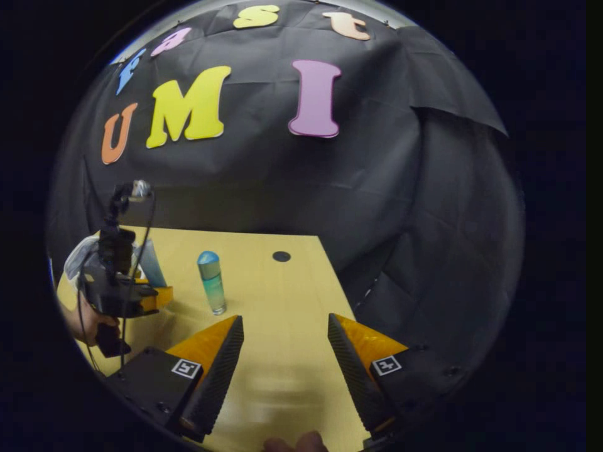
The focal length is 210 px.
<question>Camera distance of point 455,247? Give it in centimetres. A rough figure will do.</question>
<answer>Looks like 60 cm.</answer>
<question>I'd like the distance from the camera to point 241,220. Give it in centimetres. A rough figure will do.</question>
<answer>I'd say 75 cm.</answer>
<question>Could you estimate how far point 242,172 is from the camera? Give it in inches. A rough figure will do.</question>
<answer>I'd estimate 26 in.</answer>
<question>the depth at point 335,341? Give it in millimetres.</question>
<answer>About 119 mm from the camera.</answer>
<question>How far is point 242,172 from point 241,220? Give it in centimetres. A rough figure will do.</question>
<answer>They're about 20 cm apart.</answer>
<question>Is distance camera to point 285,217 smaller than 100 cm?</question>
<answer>Yes.</answer>
